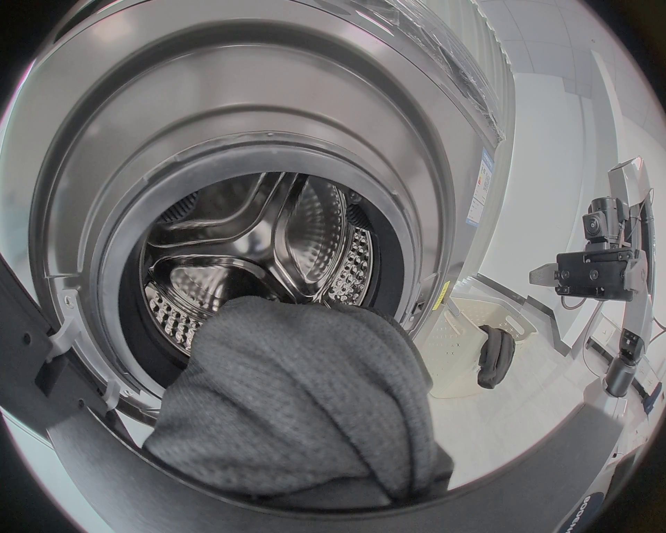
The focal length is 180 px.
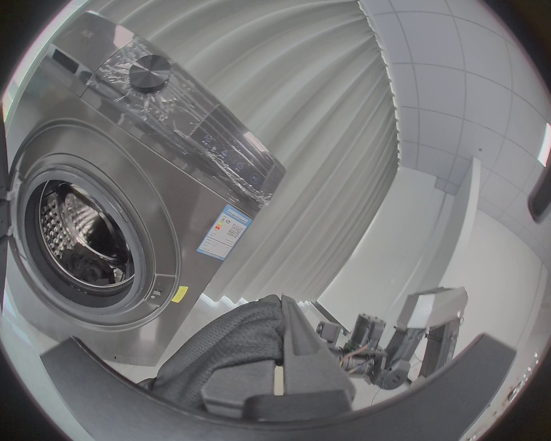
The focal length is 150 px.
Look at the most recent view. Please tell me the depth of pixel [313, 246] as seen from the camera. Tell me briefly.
Looks like 1323 millimeters.

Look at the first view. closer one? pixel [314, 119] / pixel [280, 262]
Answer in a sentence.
Pixel [314, 119] is nearer the lens.

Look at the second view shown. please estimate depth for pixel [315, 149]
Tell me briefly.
About 884 millimeters from the camera.

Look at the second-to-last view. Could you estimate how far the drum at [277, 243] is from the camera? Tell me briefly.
Looks like 394 millimeters.

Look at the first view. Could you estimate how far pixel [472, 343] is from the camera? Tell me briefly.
419 millimeters, roughly.

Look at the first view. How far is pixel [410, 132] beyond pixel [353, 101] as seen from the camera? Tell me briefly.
Around 26 millimeters, I think.

